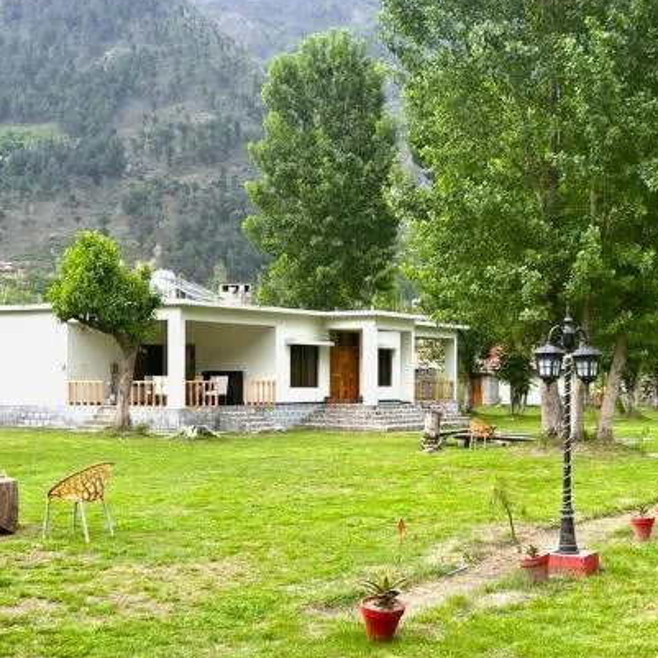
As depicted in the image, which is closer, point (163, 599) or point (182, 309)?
point (163, 599)

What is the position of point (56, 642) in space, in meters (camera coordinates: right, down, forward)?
(-1.67, 1.92, 5.68)

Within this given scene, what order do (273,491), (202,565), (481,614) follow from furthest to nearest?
(273,491), (202,565), (481,614)

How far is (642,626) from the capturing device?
6112mm

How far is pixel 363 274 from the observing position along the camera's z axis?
3413cm

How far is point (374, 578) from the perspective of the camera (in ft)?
23.3

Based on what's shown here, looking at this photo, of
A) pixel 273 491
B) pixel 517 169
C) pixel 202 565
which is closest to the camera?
pixel 202 565

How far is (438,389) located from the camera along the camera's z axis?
105 feet

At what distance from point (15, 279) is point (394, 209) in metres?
56.2

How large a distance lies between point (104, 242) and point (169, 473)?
8330 mm

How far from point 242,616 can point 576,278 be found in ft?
38.7

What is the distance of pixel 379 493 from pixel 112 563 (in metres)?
5.20

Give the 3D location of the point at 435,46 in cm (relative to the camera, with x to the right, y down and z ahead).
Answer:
(210, -557, 1916)

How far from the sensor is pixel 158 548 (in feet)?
28.0

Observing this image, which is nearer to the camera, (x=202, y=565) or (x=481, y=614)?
(x=481, y=614)

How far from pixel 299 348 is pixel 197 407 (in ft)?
17.6

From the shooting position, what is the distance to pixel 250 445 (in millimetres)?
20423

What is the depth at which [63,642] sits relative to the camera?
223 inches

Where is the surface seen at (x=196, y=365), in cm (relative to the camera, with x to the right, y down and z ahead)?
(-410, 112, 2917)

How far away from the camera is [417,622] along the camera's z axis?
20.2 feet

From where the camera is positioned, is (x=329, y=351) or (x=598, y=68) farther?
(x=329, y=351)

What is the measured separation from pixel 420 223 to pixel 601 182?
3.63 meters

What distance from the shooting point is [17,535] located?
29.8ft
